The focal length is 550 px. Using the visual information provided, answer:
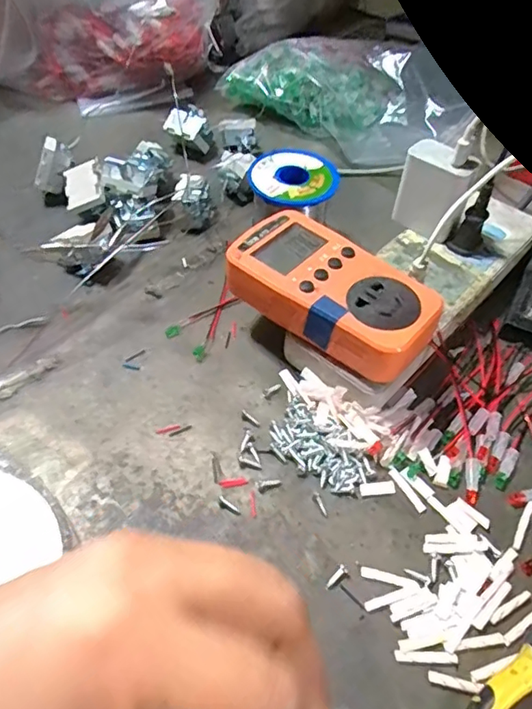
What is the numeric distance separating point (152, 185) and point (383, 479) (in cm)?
29.0

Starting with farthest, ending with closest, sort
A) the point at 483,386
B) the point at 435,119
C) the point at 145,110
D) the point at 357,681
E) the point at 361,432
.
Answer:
the point at 145,110, the point at 435,119, the point at 483,386, the point at 361,432, the point at 357,681

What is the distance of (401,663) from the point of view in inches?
10.07

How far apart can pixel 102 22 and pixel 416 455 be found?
0.502 metres

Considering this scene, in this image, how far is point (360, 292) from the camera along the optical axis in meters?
0.317

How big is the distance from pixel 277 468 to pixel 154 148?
0.294m

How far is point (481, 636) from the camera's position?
26.4cm

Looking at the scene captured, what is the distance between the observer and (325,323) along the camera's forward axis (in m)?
0.311

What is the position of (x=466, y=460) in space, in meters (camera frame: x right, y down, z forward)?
(0.117, 0.062, 0.318)

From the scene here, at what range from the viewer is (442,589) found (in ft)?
0.905

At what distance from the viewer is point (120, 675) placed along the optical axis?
0.120 meters

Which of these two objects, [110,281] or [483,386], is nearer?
[483,386]

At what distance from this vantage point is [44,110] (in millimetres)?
556

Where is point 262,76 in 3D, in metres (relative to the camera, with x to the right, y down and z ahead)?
(-0.003, -0.270, 0.530)

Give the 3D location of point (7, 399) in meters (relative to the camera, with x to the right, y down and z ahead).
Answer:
(-0.160, 0.028, 0.338)

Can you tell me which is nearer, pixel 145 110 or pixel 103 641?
pixel 103 641

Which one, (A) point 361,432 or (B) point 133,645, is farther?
(A) point 361,432

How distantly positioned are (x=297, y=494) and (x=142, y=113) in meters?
0.434

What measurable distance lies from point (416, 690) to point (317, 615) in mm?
54

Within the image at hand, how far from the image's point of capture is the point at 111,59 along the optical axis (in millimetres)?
533

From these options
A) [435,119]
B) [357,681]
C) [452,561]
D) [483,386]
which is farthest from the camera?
[435,119]

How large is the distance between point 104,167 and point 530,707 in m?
0.429

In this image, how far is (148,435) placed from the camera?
0.330m
